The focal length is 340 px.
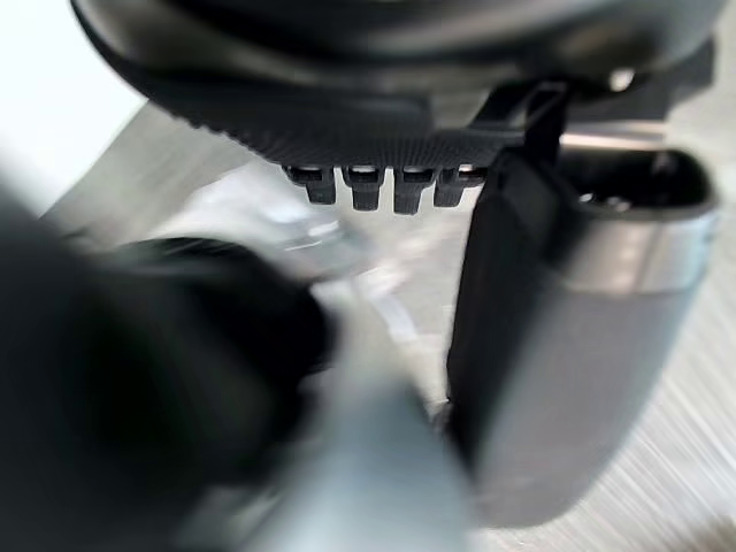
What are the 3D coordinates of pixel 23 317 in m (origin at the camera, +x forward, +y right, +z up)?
(0.055, -0.058, -0.004)

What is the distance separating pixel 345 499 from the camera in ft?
0.199

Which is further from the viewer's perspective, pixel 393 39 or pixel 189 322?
pixel 189 322

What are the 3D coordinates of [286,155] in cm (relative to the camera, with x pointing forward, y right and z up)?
(6.4, -1.8, 2.5)

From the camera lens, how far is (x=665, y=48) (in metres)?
0.041

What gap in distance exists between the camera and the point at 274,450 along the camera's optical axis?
67 mm

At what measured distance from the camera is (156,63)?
0.145 ft

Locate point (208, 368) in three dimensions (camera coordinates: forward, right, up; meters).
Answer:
(0.073, -0.037, -0.016)

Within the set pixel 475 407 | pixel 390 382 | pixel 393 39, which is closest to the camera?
pixel 393 39

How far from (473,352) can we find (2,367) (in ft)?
0.290

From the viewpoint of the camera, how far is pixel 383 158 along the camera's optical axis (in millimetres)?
64

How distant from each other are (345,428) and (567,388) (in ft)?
0.134

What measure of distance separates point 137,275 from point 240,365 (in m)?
0.029

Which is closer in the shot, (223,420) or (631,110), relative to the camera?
(631,110)

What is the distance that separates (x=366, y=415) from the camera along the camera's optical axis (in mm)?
72

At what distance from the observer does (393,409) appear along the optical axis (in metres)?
0.077

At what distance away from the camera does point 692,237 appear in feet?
0.132

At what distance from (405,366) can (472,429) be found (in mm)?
38

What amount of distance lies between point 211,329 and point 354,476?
0.052 m

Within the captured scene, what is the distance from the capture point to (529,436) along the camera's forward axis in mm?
58

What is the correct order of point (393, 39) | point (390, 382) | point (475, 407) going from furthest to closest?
1. point (390, 382)
2. point (475, 407)
3. point (393, 39)

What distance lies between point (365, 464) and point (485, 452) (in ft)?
0.074

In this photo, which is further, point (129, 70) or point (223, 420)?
point (223, 420)
